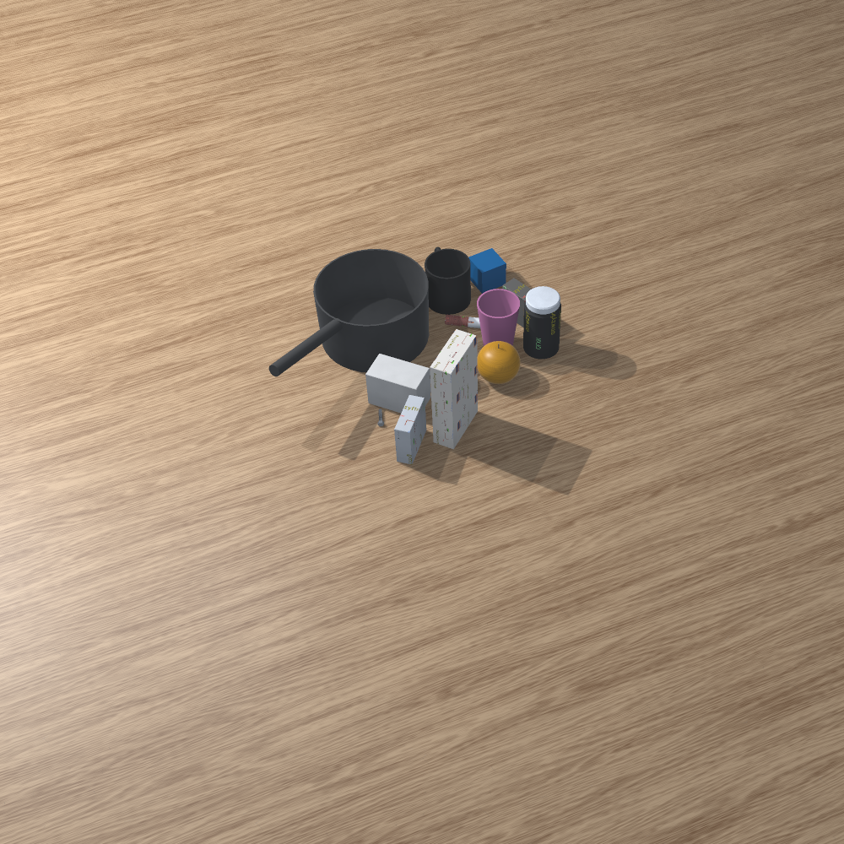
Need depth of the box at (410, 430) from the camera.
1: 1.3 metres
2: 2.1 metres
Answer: 2
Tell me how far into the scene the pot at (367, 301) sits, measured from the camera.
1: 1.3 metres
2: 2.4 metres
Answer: 2
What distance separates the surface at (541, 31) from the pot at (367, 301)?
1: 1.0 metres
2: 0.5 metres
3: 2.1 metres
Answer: 1
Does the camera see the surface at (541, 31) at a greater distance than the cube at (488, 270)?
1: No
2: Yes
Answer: 2
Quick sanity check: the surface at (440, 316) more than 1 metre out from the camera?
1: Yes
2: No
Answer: 1
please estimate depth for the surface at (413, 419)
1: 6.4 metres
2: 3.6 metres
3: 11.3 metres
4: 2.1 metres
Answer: 4
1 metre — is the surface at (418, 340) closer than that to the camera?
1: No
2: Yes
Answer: 1
